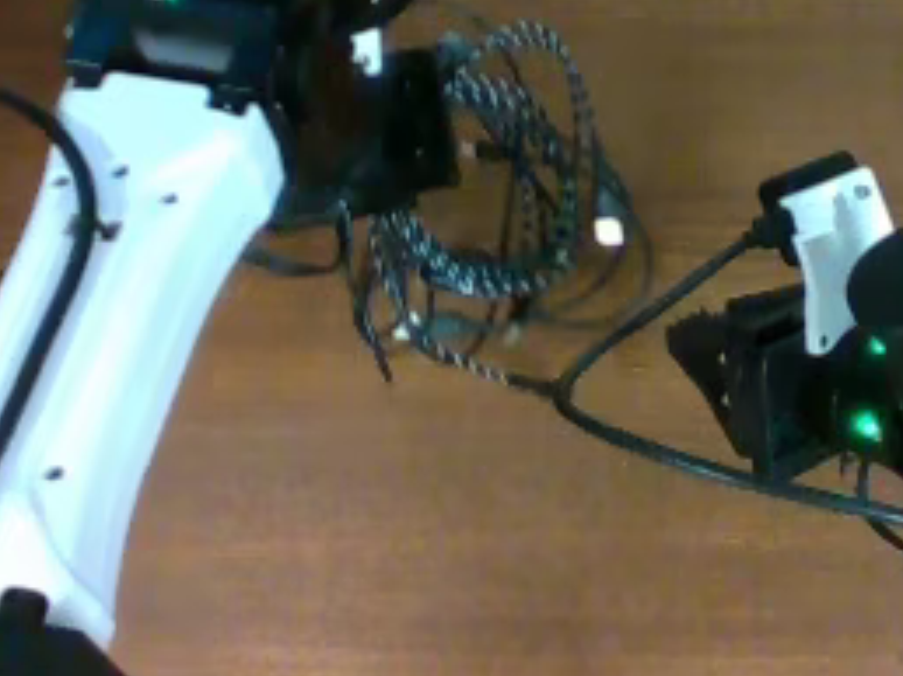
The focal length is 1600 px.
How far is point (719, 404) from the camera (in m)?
0.727
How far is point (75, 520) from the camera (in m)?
0.438
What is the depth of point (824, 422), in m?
0.678
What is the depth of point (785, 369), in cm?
67.2
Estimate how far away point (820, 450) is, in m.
0.697
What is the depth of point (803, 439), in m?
0.688
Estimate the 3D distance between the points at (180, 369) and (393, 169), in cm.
21.5
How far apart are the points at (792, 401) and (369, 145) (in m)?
0.208
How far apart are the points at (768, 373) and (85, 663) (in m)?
0.322
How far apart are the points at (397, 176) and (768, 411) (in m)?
0.192
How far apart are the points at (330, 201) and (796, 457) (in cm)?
23.2
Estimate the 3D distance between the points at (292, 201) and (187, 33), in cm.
19.1
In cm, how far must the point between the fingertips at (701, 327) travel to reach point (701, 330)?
4.4
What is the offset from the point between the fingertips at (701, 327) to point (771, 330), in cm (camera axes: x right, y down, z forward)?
2.8, -0.5, -8.2
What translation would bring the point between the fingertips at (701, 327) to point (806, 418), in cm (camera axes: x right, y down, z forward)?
4.3, 3.2, -8.7
